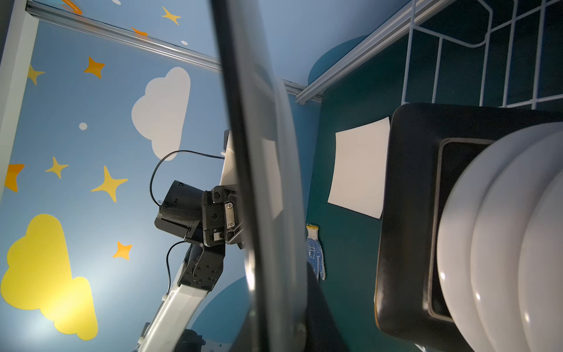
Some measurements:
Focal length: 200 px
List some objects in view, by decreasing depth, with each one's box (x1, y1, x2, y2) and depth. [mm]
1. blue work glove: [306, 225, 326, 280], 668 mm
2. white square sheet: [328, 117, 390, 219], 523 mm
3. black rectangular tray: [375, 103, 563, 352], 170 mm

